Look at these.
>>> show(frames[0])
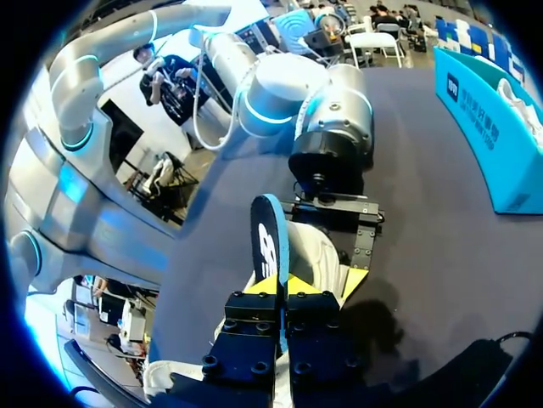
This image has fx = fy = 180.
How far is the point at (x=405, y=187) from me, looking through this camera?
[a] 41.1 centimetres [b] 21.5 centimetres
b
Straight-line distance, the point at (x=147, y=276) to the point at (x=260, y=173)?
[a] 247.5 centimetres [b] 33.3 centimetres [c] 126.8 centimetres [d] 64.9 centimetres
d
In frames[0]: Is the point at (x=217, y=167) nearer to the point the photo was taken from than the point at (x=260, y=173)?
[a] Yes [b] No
b
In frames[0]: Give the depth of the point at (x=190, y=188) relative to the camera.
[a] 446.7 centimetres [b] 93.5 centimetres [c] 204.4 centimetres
c
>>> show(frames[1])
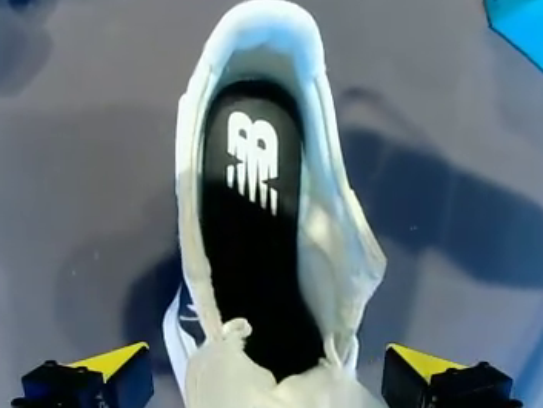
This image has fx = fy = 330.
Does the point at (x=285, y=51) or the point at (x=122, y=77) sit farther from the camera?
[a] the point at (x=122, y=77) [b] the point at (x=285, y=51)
a
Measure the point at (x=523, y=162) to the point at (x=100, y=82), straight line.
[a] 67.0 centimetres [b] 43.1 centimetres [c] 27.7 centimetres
b
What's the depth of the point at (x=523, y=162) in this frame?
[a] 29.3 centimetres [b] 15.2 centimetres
a
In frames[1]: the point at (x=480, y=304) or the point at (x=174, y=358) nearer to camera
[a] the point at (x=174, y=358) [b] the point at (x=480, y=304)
a
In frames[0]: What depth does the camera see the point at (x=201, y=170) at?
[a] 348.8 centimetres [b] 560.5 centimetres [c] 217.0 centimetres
c
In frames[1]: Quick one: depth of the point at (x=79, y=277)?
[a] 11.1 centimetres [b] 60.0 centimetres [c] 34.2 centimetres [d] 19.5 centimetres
d
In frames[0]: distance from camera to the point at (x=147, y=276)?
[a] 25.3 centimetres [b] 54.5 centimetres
b
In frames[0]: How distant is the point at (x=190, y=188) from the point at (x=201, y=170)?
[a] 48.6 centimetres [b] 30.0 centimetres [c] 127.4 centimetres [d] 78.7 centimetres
b
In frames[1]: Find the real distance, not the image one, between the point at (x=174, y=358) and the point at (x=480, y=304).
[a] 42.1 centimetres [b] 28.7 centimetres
b
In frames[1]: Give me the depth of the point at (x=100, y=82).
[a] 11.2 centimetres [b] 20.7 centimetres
b
